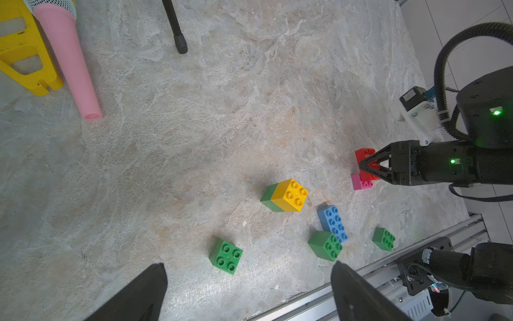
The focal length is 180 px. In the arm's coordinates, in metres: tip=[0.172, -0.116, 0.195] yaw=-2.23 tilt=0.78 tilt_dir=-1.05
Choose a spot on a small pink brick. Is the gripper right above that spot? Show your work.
Small pink brick: at (360, 183)
Where the gripper would land: (204, 235)
Error right in the image ≈ 0.312 m
Error up in the image ≈ 0.087 m
Image right, in the arm's axes = (cos(yaw), sin(yaw)) = (cos(-2.23), sin(-2.23)) = (-0.612, -0.790)
Image up, in the arm's axes = (-sin(yaw), cos(yaw)) = (0.790, -0.612)
Move = error right · image right + error up · image up = 0.312 · (-0.612, -0.790) + 0.087 · (0.790, -0.612) = (-0.122, -0.300) m
Target = tip + move = (0.172, -0.116) + (-0.122, -0.300) = (0.050, -0.416) m
Length of the move = √((-0.122)² + (-0.300)²) = 0.324 m
Lined up (within 0.02 m)? 0.324 ≥ 0.02, so no
